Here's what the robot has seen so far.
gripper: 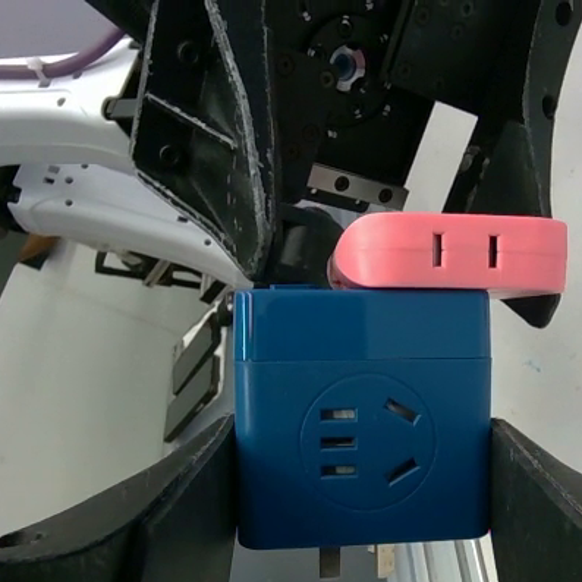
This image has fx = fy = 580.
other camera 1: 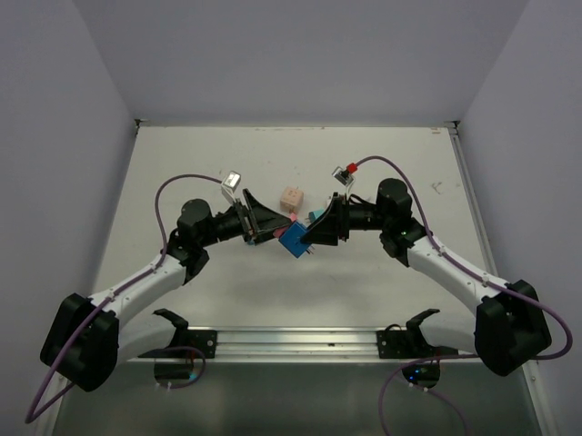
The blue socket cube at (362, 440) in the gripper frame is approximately 2.2 in in width.
